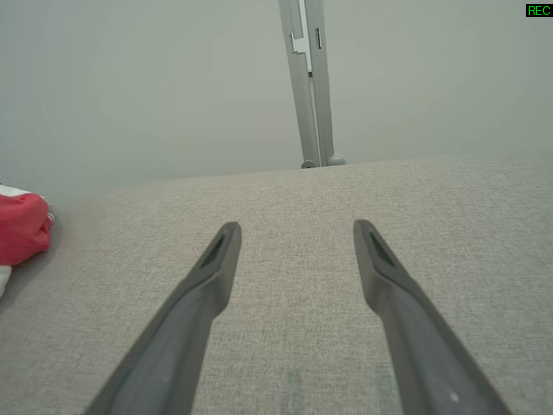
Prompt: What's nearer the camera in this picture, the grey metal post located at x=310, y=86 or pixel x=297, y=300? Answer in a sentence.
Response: Of the grey metal post located at x=310, y=86 and pixel x=297, y=300, the lower depth value goes to pixel x=297, y=300.

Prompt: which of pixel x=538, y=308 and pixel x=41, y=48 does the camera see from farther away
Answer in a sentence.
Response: Between pixel x=538, y=308 and pixel x=41, y=48, the object deeper in the scene is pixel x=41, y=48.

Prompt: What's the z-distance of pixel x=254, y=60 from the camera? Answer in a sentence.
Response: The camera sees pixel x=254, y=60 at a depth of 56.6 centimetres.

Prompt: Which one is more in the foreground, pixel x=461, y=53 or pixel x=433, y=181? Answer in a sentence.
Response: When pixel x=461, y=53 and pixel x=433, y=181 are compared by distance to the camera, the closer is pixel x=433, y=181.

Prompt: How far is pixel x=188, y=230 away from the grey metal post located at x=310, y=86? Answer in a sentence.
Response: The 3D distance between pixel x=188, y=230 and the grey metal post located at x=310, y=86 comes to 43.3 centimetres.

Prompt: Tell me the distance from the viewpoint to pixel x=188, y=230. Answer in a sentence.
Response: The distance between the lens and pixel x=188, y=230 is 28.9 centimetres.

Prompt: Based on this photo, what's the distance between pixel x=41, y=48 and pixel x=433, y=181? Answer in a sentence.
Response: distance from pixel x=41, y=48 to pixel x=433, y=181 is roughly 81.8 centimetres

